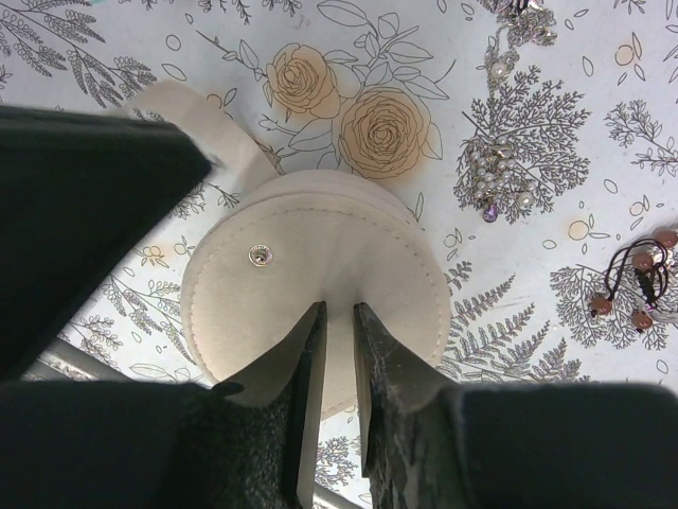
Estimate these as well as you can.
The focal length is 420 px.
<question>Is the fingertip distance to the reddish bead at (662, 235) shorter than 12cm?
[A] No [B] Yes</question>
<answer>A</answer>
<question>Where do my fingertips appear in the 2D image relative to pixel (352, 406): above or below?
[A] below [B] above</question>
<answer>B</answer>
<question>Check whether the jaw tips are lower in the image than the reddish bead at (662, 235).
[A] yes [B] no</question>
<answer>A</answer>
